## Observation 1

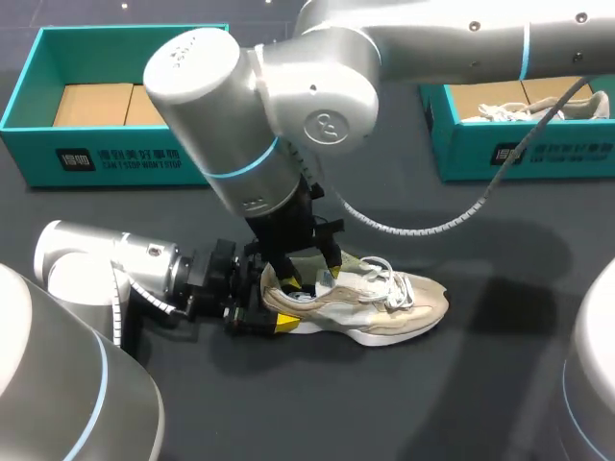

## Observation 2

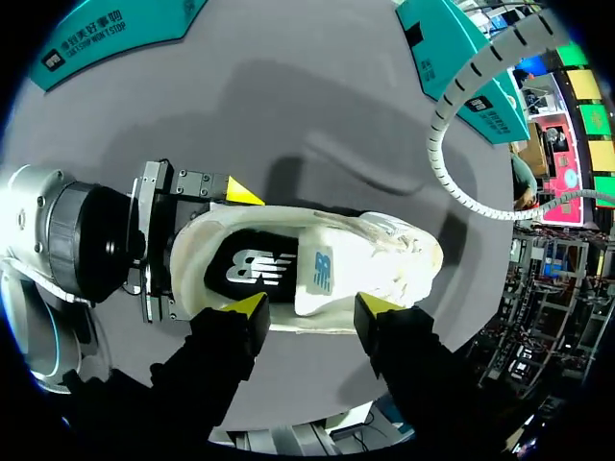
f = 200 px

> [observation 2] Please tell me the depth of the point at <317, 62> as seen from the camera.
About 21.0 centimeters.
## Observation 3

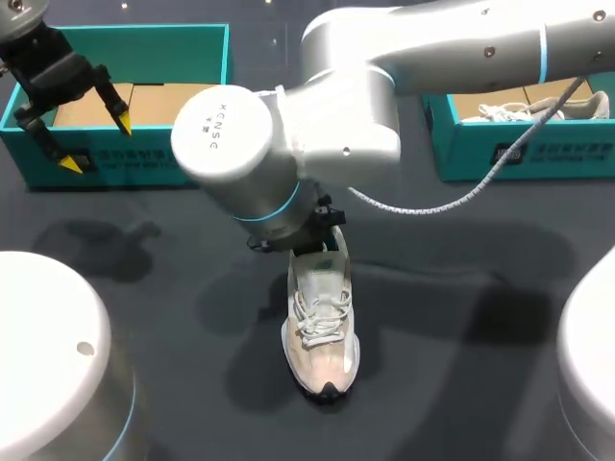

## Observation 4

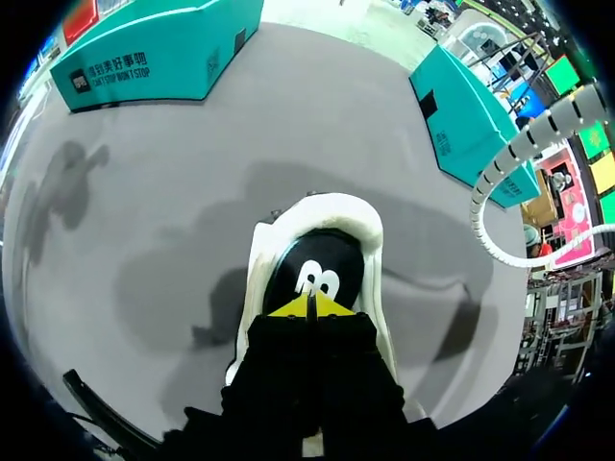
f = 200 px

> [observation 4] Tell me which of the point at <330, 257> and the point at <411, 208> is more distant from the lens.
The point at <411, 208>.
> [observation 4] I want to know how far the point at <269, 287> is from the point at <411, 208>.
About 23.1 centimeters.
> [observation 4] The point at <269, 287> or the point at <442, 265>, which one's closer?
The point at <269, 287>.
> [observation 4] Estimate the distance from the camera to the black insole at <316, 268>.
About 12.3 centimeters.
